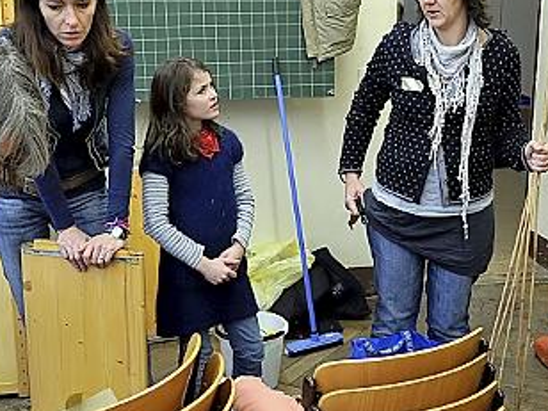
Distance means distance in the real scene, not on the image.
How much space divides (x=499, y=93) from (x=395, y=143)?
1.04 feet

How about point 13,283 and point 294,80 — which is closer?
point 13,283

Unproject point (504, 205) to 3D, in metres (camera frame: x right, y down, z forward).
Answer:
(1.56, 0.00, 6.36)

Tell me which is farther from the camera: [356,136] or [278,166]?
[278,166]

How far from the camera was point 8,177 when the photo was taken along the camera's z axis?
1.34 m

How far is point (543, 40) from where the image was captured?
472cm

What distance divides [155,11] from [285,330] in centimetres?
146

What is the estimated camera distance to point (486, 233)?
9.15 feet

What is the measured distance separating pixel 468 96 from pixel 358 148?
0.42 metres

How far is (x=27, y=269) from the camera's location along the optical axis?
2.89 m

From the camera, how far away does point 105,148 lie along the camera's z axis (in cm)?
290

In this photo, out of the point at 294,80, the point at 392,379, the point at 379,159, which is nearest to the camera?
the point at 392,379

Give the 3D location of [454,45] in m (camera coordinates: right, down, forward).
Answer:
(0.50, -0.44, 2.61)

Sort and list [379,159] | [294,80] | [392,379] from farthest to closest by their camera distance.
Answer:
[294,80] → [379,159] → [392,379]

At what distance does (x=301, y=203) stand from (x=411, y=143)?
1817 mm

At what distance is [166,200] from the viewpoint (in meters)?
2.86

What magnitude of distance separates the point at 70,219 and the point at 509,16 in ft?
17.4

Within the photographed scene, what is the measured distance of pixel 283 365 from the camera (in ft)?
12.4

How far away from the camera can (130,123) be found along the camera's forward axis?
2.85 m

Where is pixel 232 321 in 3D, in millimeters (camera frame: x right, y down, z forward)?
(-135, 373, 2990)

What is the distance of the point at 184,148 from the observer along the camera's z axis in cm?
280

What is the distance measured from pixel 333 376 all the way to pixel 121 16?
2.54 meters

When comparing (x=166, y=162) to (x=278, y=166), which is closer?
(x=166, y=162)
